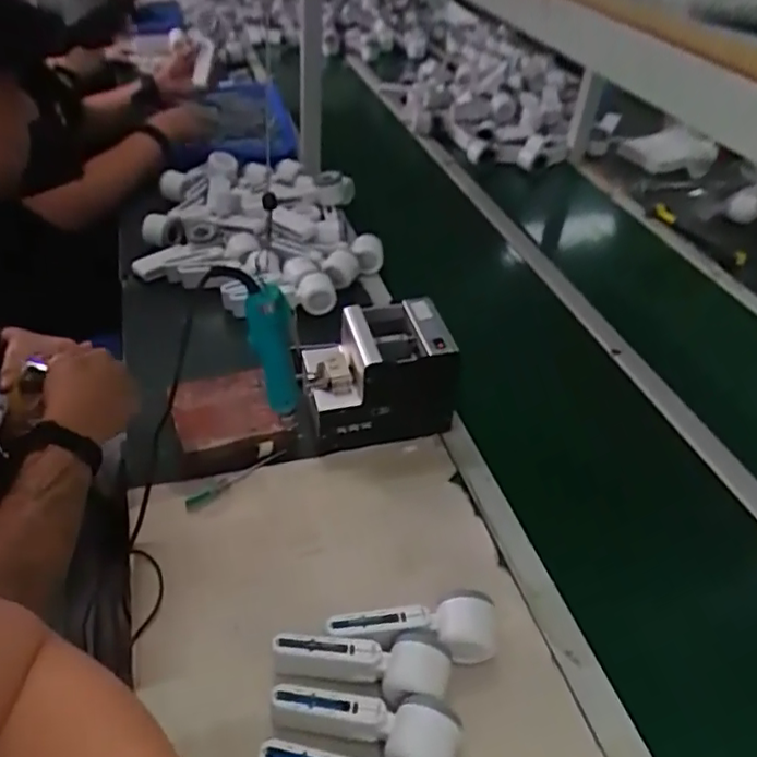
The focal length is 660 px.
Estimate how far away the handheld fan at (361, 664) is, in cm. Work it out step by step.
Edge pixels: (275, 670), (451, 667)
True size ≈ 17.0 cm
Size in pixels = √((451 - 275)² + (670 - 667)²) = 176 px
Distance from the camera = focal length × true size / size in pixels = 660 × 17.0 / 176 = 63.8 cm
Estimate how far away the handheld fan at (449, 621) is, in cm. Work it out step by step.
Edge pixels: (326, 627), (496, 627)
True size ≈ 17.0 cm
Size in pixels = 496 - 326 = 170 px
Distance from the camera = focal length × true size / size in pixels = 660 × 17.0 / 170 = 66.0 cm
